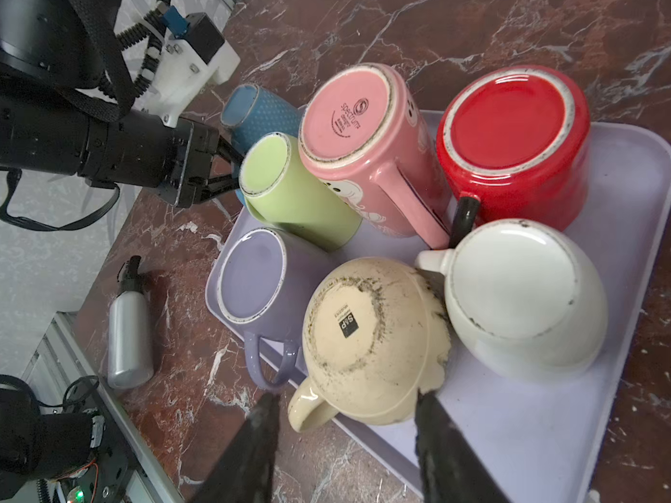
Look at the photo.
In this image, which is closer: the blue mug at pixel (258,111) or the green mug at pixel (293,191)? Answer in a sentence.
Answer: For the blue mug at pixel (258,111) versus the green mug at pixel (293,191), closer to the camera is the green mug.
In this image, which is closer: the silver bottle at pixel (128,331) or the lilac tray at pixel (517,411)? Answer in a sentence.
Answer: For the silver bottle at pixel (128,331) versus the lilac tray at pixel (517,411), closer to the camera is the lilac tray.
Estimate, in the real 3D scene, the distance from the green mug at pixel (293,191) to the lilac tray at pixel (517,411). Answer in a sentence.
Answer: The vector from the green mug at pixel (293,191) to the lilac tray at pixel (517,411) has a length of 21.1 centimetres.
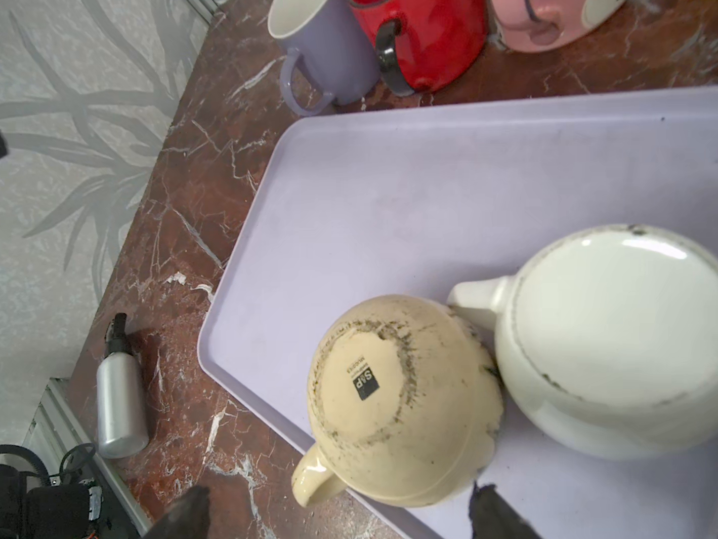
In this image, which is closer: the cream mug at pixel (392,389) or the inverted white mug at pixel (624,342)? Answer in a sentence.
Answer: For the cream mug at pixel (392,389) versus the inverted white mug at pixel (624,342), closer to the camera is the inverted white mug.
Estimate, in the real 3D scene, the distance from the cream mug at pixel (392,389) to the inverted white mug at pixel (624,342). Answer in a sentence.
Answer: The vector from the cream mug at pixel (392,389) to the inverted white mug at pixel (624,342) has a length of 7.9 centimetres.
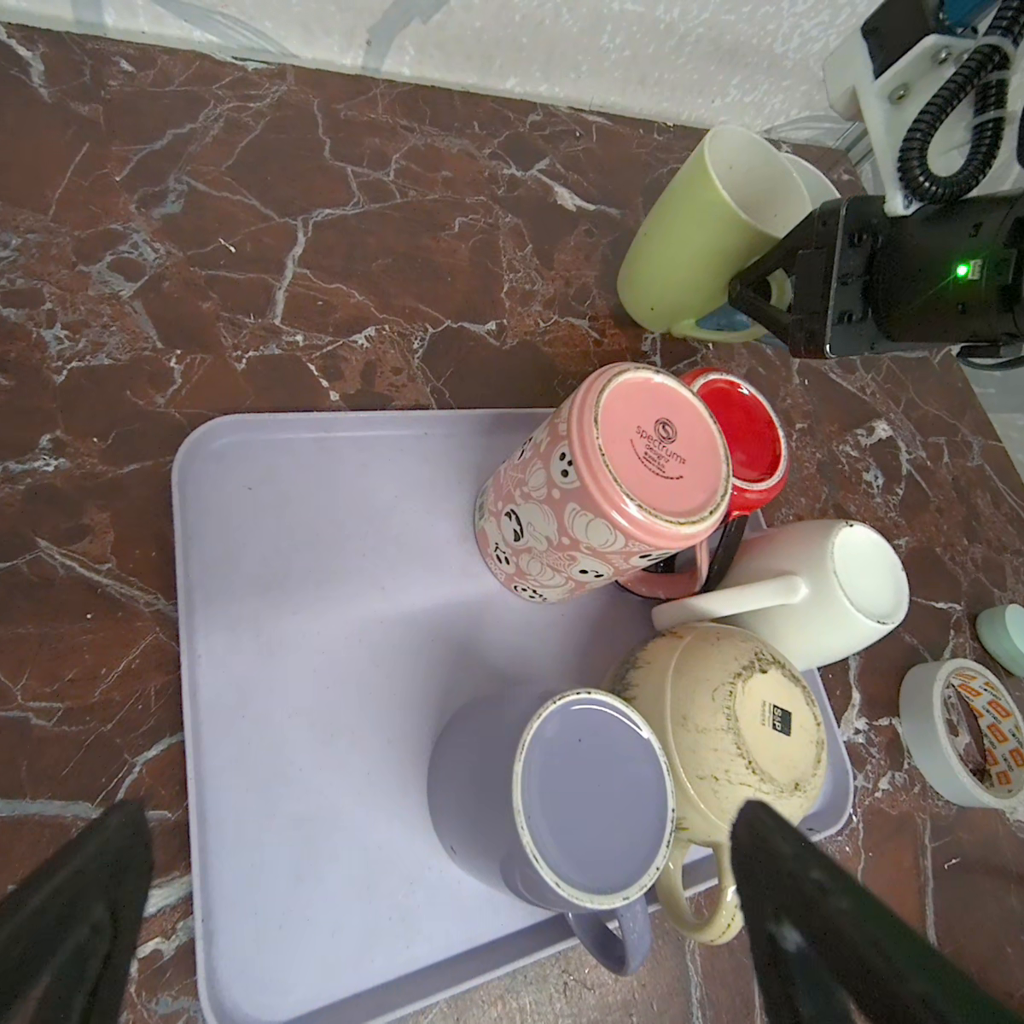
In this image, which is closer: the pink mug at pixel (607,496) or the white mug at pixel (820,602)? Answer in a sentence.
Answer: For the pink mug at pixel (607,496) versus the white mug at pixel (820,602), closer to the camera is the pink mug.
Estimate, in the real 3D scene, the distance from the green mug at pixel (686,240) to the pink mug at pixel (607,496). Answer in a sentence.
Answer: The vector from the green mug at pixel (686,240) to the pink mug at pixel (607,496) has a length of 20.6 centimetres.
